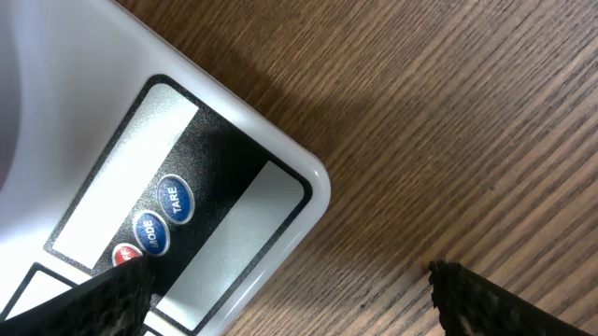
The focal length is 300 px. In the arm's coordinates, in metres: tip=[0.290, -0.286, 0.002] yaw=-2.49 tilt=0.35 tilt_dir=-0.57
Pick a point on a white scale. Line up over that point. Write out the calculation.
White scale: at (281, 200)
Where the gripper would land: (302, 257)
Offset right in the image ≈ -0.004 m
Offset up in the image ≈ 0.024 m
Image right, in the arm's axes = (cos(yaw), sin(yaw)) = (cos(-2.49), sin(-2.49)) = (-0.795, -0.606)
Image up, in the arm's axes = (-sin(yaw), cos(yaw)) = (0.606, -0.795)
Move = offset right × image right + offset up × image up = -0.004 × (-0.795, -0.606) + 0.024 × (0.606, -0.795) = (0.018, -0.017) m
New position = tip + move = (0.290, -0.286) + (0.018, -0.017) = (0.308, -0.303) m
Distance to move = √(0.018² + (-0.017)²) = 0.025 m
Already lined up (within 0.02 m)? 0.025 ≥ 0.02, so no
